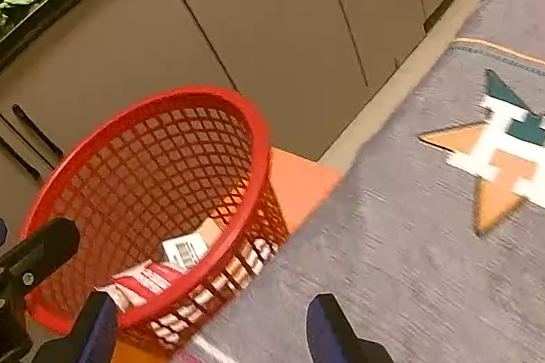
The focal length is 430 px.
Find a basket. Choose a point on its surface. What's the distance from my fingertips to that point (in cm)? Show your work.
Where the fingertips would meet: at (213, 308), depth ≈ 12.9 cm
Basket: at (184, 159), depth ≈ 38.8 cm
Ahead = object depth - fingertip depth = 38.8 - 12.9 = 25.9 cm
Right of the fingertips ≈ -2.4 cm
Down from the fingertips ≈ -6.4 cm
Straight-line distance = √(ahead² + right² + down²) = √(25.9² + (-2.4)² + (-6.4)²) = 26.8 cm
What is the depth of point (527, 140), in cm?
17.7
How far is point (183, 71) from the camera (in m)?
0.838
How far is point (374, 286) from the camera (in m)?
0.175
